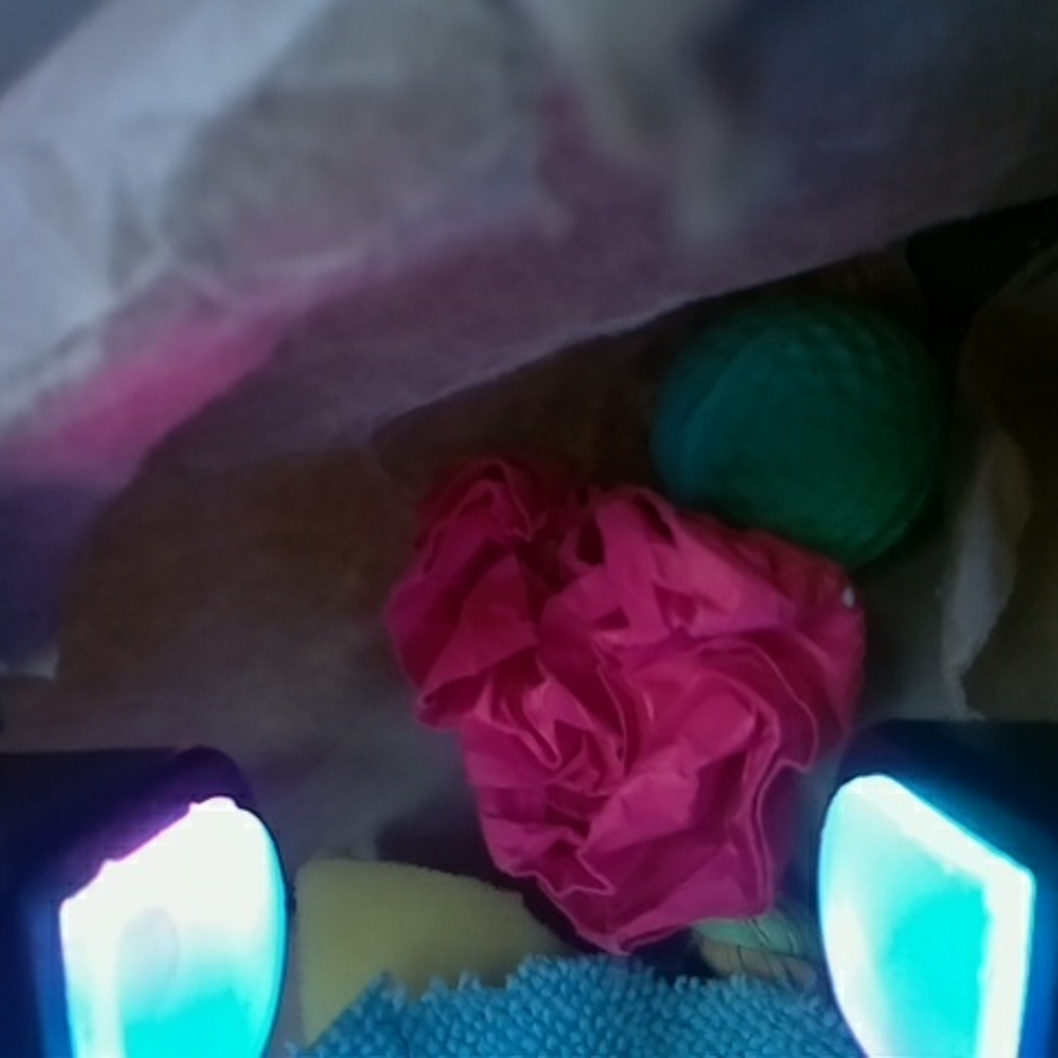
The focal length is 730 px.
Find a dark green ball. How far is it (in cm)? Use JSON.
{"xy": [801, 408], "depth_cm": 8.7}
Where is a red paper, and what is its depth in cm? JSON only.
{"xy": [629, 660], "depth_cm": 8.2}
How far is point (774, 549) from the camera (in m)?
0.072
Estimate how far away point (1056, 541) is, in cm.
9.7
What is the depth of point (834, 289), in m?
0.095
